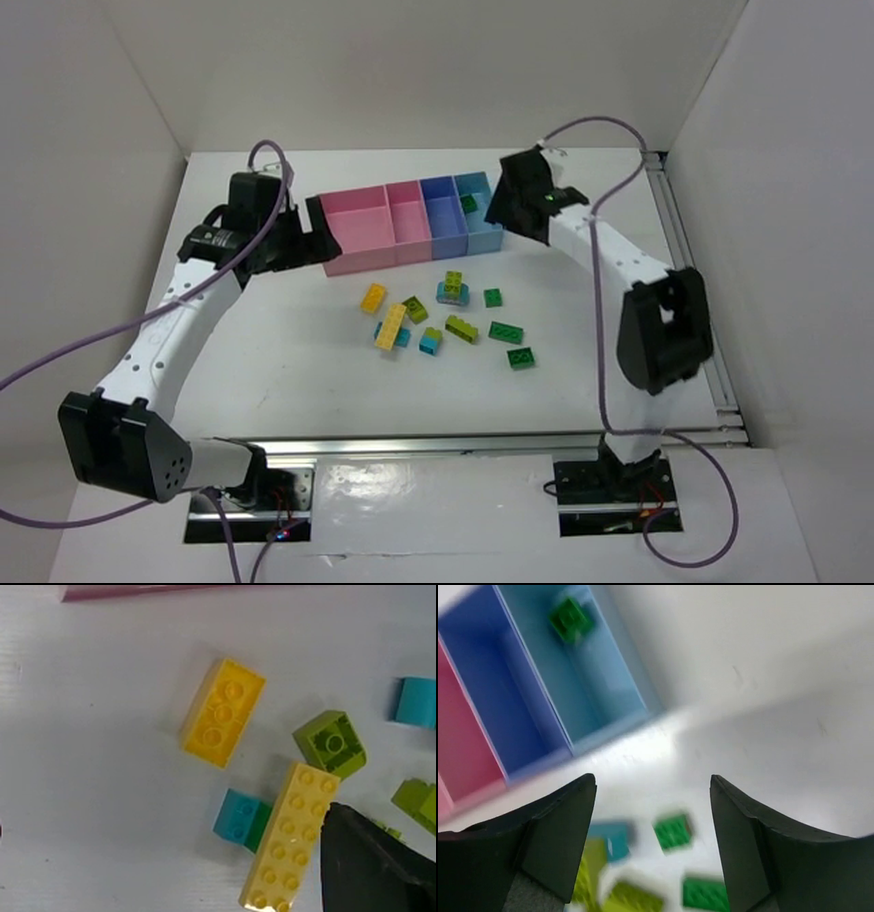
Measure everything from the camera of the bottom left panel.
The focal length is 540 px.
Could you tell me how long the short yellow brick @ (222, 711) is in the real world?
(A) 6 cm
(B) 13 cm
A
Do you know how wide the short yellow brick @ (222, 711) is?
(A) 4 cm
(B) 6 cm
A
the cyan brick @ (238, 816) broader than 1 cm
(A) Yes
(B) No
A
How far does the short yellow brick @ (222, 711) sit from the long yellow brick @ (291, 838)?
(A) 9 cm
(B) 14 cm
A
